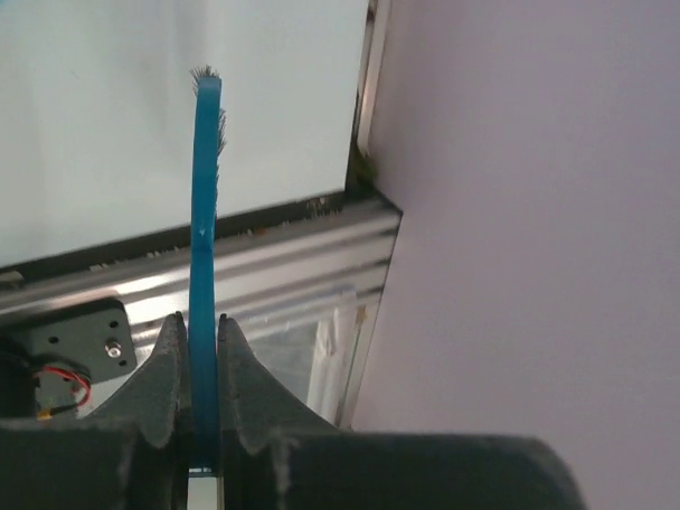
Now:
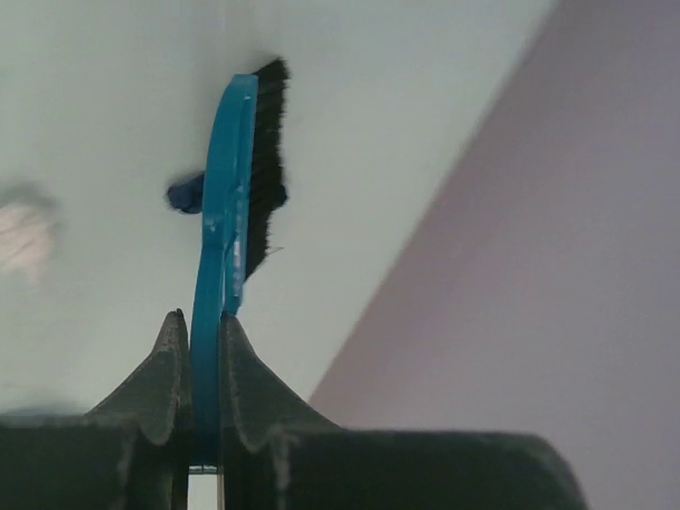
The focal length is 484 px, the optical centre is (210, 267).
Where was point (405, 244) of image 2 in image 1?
out of view
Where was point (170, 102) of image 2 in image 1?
out of view
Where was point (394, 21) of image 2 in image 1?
out of view
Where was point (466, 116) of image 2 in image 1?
out of view
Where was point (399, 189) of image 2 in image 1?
out of view
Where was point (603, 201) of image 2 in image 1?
out of view
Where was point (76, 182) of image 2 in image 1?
out of view
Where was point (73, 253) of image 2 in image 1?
out of view
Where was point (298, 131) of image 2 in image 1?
out of view
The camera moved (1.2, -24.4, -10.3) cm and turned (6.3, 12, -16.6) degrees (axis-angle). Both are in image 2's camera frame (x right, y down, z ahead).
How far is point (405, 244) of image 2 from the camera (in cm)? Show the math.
Same point in image 1: out of view, so can't triangulate
Depth by eye ≈ 29.1 cm
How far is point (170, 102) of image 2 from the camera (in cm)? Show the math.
Same point in image 1: out of view, so can't triangulate
Depth by eye ≈ 19.4 cm
